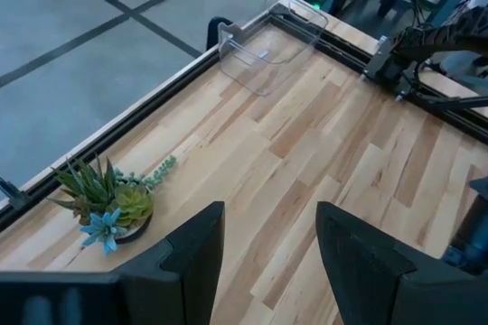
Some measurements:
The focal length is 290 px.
In this image, the small potted plant sits on the gripper's left.
